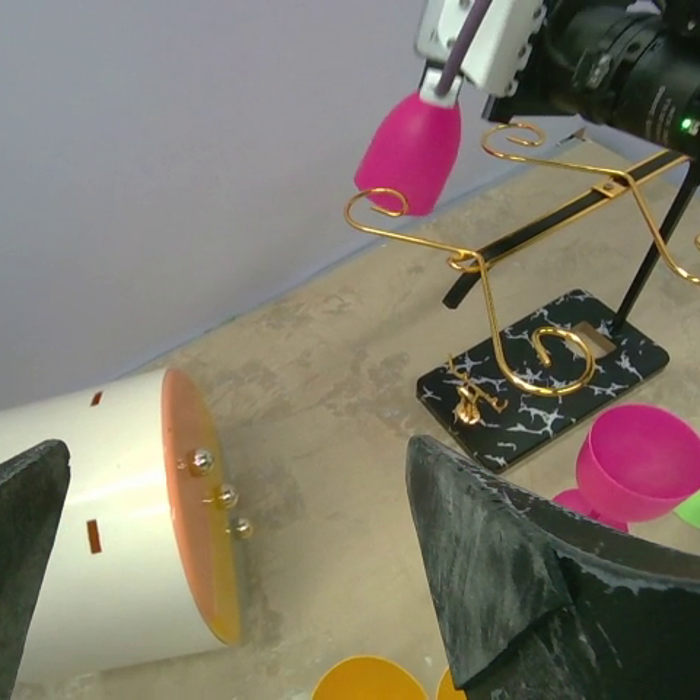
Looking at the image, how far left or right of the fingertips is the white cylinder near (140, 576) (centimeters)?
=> left 7.6 centimetres
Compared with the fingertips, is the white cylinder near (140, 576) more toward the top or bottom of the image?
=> bottom
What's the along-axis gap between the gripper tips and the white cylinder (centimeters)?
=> 6.5 centimetres
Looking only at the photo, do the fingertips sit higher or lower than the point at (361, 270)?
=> lower
